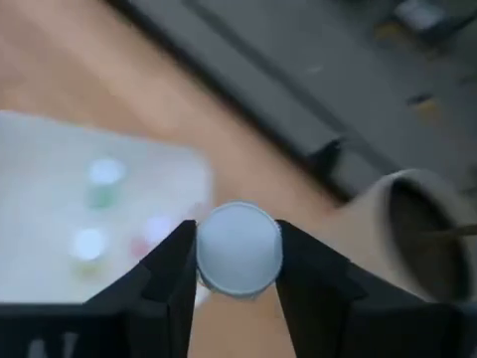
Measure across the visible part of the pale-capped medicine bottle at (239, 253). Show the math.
Actual size ≈ 2.7 cm
Endpoints: (239, 201), (239, 297)
Size in pixels = 297 − 201 = 96 px
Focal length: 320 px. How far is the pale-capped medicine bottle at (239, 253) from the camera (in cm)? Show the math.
Distance from the camera = focal length × actual size / size in pixels = 320 × 2.7 / 96 = 9.0 cm
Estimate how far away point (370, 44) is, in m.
2.054
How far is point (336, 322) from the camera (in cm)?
6.4
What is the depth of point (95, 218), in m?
0.320
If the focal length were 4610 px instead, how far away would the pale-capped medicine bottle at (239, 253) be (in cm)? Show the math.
Distance from the camera = focal length × actual size / size in pixels = 4610 × 2.7 / 96 = 129.7 cm
